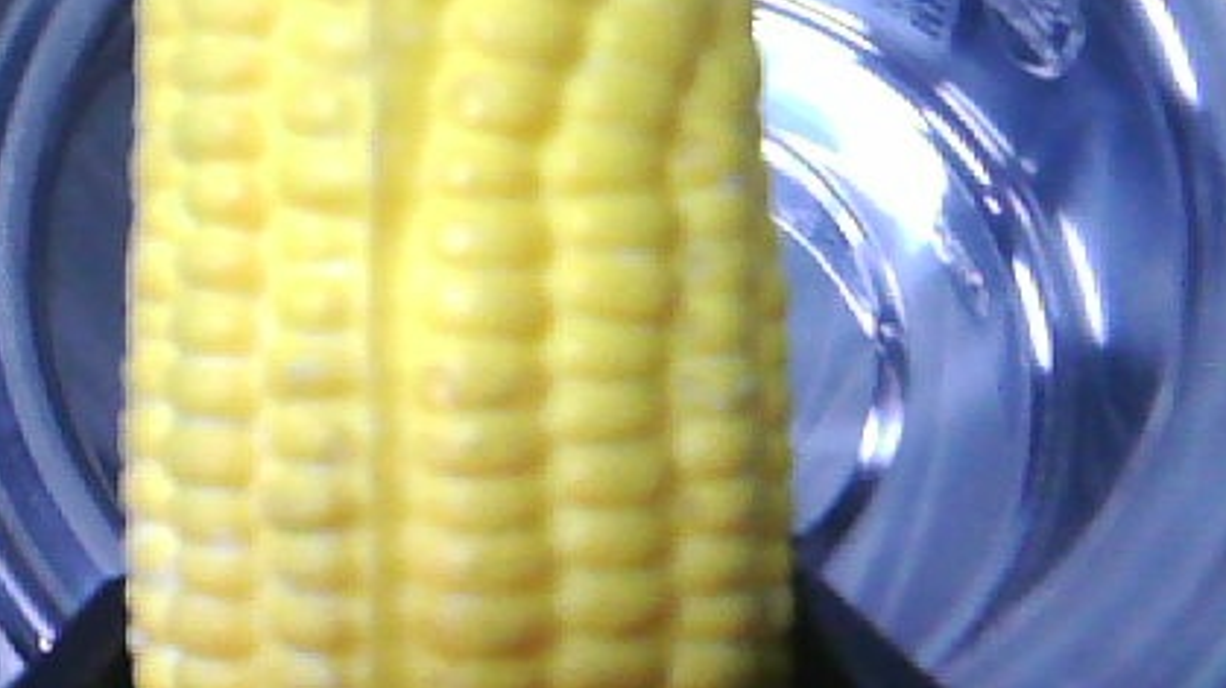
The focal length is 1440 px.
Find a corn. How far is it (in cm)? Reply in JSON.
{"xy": [457, 358], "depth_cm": 8.1}
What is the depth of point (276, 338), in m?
0.084
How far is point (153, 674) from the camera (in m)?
0.088
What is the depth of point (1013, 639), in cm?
20.7
